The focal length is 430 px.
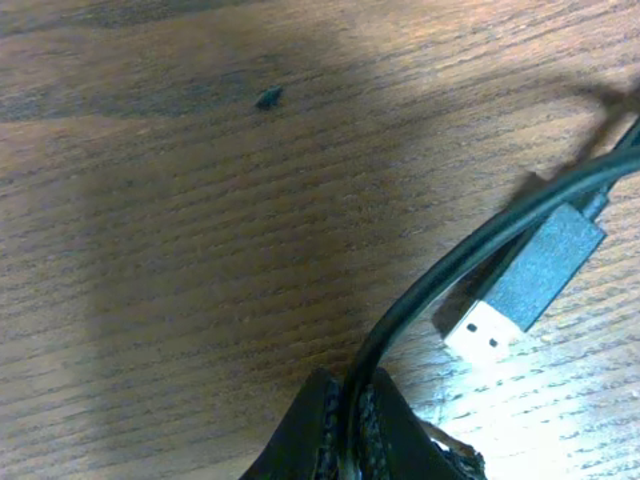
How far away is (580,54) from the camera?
0.092m

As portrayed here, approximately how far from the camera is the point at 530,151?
94 millimetres

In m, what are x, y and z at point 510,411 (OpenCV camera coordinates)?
(0.045, 0.040, 0.099)

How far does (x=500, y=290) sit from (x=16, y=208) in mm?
105

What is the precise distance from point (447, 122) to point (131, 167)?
6.9 cm

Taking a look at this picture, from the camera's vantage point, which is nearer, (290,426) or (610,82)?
(290,426)

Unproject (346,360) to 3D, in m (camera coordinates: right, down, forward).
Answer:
(0.006, 0.027, 0.098)

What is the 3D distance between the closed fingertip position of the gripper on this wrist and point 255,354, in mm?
21

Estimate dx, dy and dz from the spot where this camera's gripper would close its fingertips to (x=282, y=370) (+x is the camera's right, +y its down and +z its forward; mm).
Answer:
(-14, -5, 3)

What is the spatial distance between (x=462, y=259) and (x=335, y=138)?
3.7 cm

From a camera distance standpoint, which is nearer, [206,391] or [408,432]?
[408,432]

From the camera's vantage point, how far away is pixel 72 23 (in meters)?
0.093

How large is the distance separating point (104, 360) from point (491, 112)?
102 millimetres

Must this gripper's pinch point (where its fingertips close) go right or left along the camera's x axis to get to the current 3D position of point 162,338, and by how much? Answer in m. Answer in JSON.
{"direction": "left", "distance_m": 0.040}

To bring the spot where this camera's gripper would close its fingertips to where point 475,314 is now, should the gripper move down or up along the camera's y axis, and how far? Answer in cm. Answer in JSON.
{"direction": "up", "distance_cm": 1.8}

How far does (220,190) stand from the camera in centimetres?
9.5

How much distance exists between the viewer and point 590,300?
96mm

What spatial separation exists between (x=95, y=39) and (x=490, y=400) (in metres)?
0.118

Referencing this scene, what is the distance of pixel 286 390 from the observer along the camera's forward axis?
0.099 metres

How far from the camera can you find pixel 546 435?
9.9 centimetres

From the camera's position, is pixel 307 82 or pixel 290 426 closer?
pixel 290 426

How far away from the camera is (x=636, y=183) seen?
3.71 inches

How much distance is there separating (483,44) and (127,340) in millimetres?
102

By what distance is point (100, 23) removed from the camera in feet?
0.305

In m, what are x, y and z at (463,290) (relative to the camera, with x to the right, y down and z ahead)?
(0.032, 0.011, 0.096)
